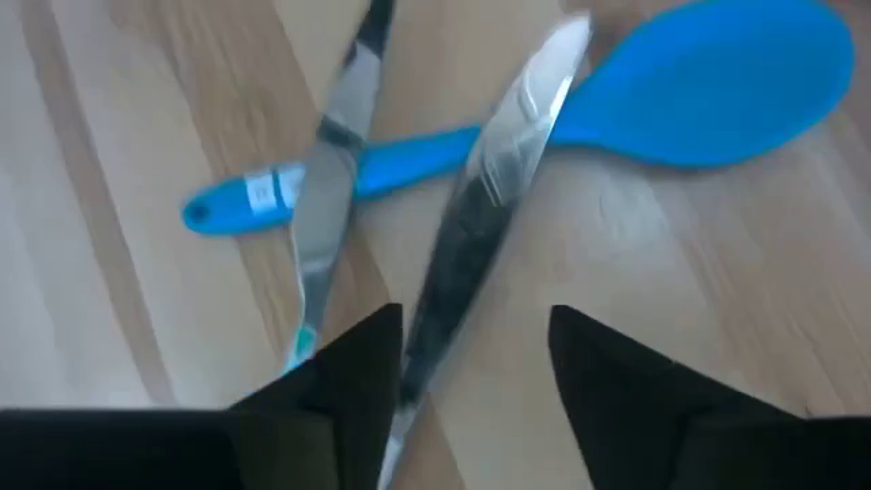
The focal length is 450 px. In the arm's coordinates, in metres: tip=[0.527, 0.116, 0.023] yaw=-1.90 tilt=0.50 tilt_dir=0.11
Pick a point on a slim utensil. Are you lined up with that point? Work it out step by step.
Slim utensil: at (494, 181)
Spot straight below the gripper: (491, 313)
Offset right in the picture ≈ 0.003 m
Offset up in the picture ≈ 0.039 m
Picture right, in the arm's axes = (cos(yaw), sin(yaw)) = (cos(-1.90), sin(-1.90)) = (-0.323, -0.946)
Picture up, in the arm's axes = (-sin(yaw), cos(yaw)) = (0.946, -0.323)
Move = offset right * picture right + offset up * picture up = 0.003 * (-0.323, -0.946) + 0.039 * (0.946, -0.323) = (0.036, -0.015) m
Goal = tip + move = (0.527, 0.116) + (0.036, -0.015) = (0.563, 0.101) m
Distance to move = sqrt(0.036^2 + (-0.015)^2) = 0.039 m
Lined up (within 0.02 m)? 0.039 >= 0.02, so no
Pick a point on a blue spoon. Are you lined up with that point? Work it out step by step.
Blue spoon: at (724, 76)
Spot straight below the gripper: (491, 313)
Offset right in the picture ≈ 0.064 m
Offset up in the picture ≈ 0.065 m
Picture right, in the arm's axes = (cos(yaw), sin(yaw)) = (cos(-1.90), sin(-1.90)) = (-0.323, -0.946)
Picture up, in the arm's axes = (-sin(yaw), cos(yaw)) = (0.946, -0.323)
Move = offset right * picture right + offset up * picture up = 0.064 * (-0.323, -0.946) + 0.065 * (0.946, -0.323) = (0.041, -0.082) m
Goal = tip + move = (0.527, 0.116) + (0.041, -0.082) = (0.568, 0.034) m
Distance to move = sqrt(0.041^2 + (-0.082)^2) = 0.092 m
Lined up (within 0.02 m)? 0.092 >= 0.02, so no
